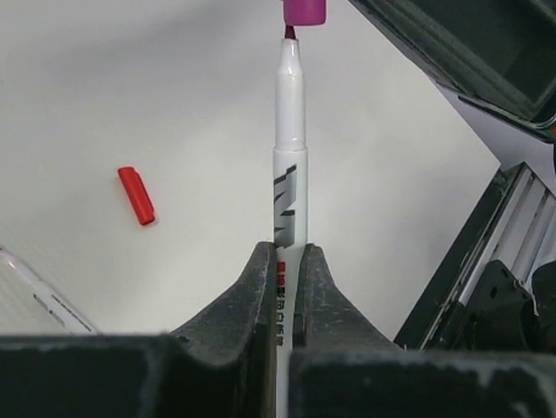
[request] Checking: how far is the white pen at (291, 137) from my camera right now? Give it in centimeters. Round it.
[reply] 13 cm
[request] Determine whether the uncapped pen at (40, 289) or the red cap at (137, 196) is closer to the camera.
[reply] The uncapped pen
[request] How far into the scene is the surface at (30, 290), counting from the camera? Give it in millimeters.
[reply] 289 mm
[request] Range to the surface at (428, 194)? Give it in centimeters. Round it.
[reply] 50 cm
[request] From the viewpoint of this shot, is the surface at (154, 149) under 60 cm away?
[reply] Yep
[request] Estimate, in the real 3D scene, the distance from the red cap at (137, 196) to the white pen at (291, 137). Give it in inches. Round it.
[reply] 9 in
